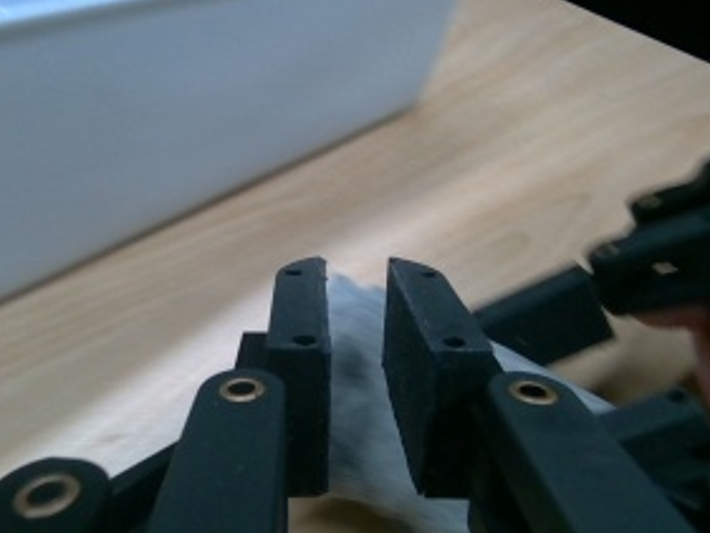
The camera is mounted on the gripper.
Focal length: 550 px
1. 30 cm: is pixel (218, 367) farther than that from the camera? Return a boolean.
false
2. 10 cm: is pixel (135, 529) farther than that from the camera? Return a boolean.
false
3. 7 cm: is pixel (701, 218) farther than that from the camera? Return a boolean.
true
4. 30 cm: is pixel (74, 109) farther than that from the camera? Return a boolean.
false
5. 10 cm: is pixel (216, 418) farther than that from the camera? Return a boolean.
false
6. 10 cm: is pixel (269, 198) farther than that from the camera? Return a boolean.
true
